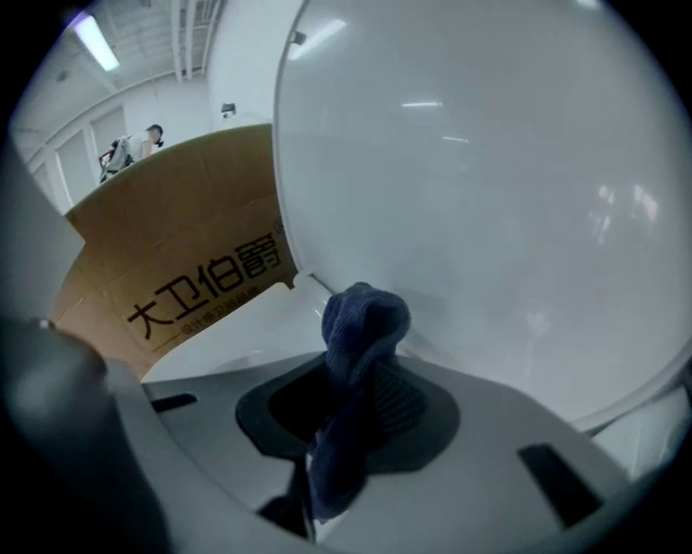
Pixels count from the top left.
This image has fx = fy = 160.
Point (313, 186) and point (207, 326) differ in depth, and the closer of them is point (313, 186).
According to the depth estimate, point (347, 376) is 0.085 metres from the camera.
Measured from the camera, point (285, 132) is 0.122 metres away.
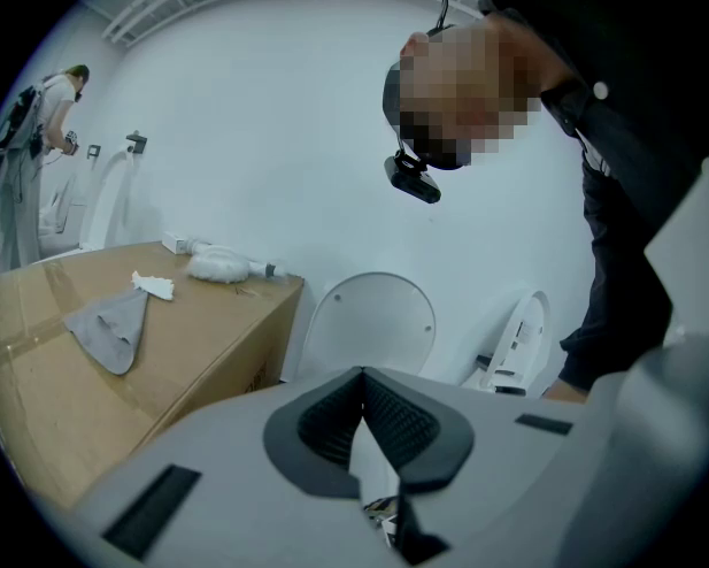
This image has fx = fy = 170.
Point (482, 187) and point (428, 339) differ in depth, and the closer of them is point (428, 339).
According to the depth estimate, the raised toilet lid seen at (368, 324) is 0.458 metres from the camera.
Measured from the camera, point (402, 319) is 0.461 metres away.
